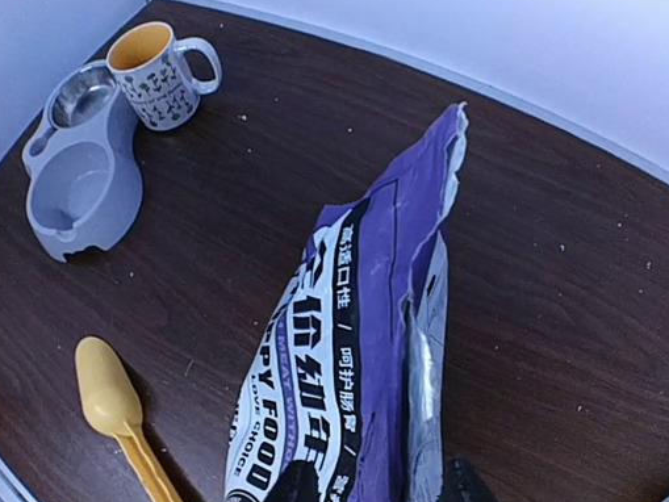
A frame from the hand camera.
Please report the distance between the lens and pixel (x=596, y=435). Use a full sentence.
In camera coordinates, pixel (x=596, y=435) has a depth of 0.357 m.

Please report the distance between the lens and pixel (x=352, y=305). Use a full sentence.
In camera coordinates, pixel (x=352, y=305) has a depth of 0.181 m.

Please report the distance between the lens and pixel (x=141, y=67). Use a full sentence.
In camera coordinates, pixel (x=141, y=67) has a depth of 0.441 m.

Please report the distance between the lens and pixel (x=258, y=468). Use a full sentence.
In camera coordinates, pixel (x=258, y=468) has a depth of 0.239 m.

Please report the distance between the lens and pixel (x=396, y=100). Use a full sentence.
In camera coordinates, pixel (x=396, y=100) has a depth of 0.536 m.

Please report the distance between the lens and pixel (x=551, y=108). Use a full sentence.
In camera coordinates, pixel (x=551, y=108) has a depth of 0.519 m.

